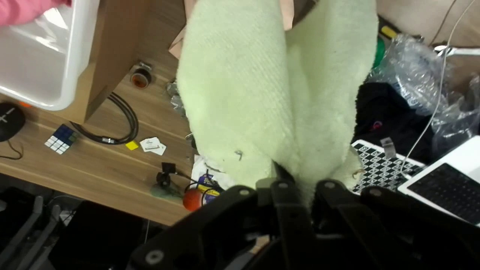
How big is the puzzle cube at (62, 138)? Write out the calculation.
True size ≈ 8.1 cm
Opposite edges: (53, 149), (71, 129)
Size in pixels = √((71 − 53)² + (149 − 129)²) = 27 px
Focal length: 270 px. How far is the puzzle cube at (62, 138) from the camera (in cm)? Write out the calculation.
Depth = focal length × true size / size in pixels = 270 × 8.1 / 27 = 81.0 cm
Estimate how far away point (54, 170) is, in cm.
100.2
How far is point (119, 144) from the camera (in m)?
0.884
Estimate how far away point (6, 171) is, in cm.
102.9
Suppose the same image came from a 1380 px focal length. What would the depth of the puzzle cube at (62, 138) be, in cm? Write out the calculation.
Depth = focal length × true size / size in pixels = 1380 × 8.1 / 27 = 414.0 cm
